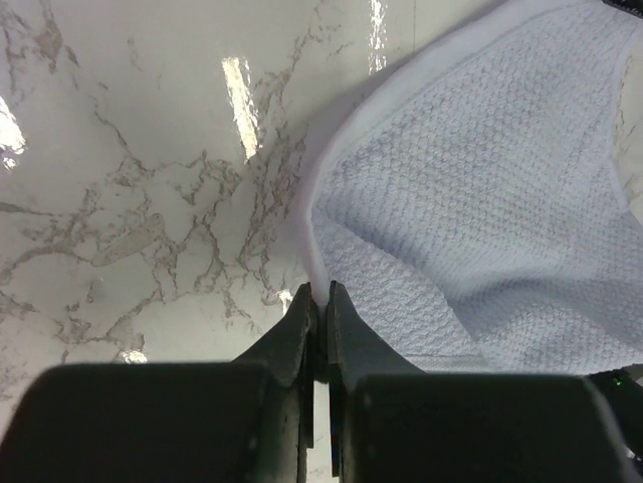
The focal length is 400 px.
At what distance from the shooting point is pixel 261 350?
0.278ft

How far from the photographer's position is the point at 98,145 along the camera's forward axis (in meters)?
0.111

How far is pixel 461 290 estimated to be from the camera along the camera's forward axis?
0.702 ft

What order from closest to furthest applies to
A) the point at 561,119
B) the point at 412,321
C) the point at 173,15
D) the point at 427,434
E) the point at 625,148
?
the point at 427,434 < the point at 173,15 < the point at 412,321 < the point at 561,119 < the point at 625,148

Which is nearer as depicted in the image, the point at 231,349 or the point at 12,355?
the point at 12,355

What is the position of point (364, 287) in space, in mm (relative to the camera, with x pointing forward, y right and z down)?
(157, 15, 18)

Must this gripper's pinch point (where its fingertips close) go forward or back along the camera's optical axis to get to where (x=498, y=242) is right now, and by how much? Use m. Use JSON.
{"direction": "forward", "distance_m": 0.045}

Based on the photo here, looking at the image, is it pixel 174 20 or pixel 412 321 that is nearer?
pixel 174 20

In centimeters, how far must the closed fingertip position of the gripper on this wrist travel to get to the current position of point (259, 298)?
3.1

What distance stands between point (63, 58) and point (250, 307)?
0.344 feet

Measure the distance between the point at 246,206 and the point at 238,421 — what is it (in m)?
0.116

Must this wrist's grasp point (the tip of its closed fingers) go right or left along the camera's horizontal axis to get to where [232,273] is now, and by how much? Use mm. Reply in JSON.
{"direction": "left", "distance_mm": 35}

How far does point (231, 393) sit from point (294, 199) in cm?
12.1

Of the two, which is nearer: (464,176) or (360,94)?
(360,94)

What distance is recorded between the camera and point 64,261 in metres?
0.122

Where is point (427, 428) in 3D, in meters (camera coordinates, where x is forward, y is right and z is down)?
(0.031, 0.008, 0.015)

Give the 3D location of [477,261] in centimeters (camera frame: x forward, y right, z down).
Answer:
(19.9, 7.6, 0.9)

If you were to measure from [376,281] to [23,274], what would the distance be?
0.119 m

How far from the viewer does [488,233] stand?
0.188 m

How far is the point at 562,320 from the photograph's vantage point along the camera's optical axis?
0.731ft

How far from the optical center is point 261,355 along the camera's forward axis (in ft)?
0.269

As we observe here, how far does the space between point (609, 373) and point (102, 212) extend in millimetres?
517

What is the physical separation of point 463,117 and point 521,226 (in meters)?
0.071

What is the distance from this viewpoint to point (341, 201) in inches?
6.07

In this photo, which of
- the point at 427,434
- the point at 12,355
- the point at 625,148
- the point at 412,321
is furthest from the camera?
the point at 625,148

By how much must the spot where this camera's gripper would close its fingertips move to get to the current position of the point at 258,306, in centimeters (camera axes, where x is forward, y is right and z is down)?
(1.7, -2.7, 0.8)

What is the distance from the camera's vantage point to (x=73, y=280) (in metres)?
0.126
